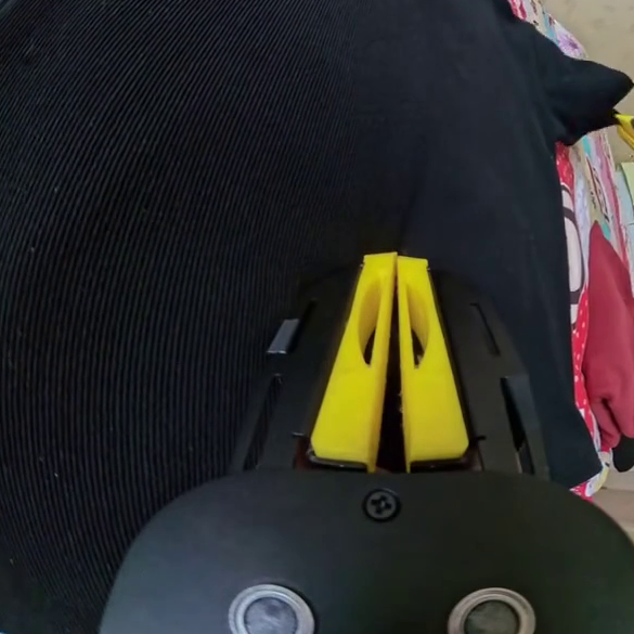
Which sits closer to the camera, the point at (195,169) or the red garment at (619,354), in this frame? the point at (195,169)
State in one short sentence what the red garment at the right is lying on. The red garment is lying on a colorful patterned cloth.
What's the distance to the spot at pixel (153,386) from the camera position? 97 mm
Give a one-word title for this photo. Laundry
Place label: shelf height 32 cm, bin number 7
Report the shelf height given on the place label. 32 cm
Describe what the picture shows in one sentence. A black gripper with yellow fingertips is held over a large piece of dark ribbed fabric, with a patterned cloth and a red garment at the right.
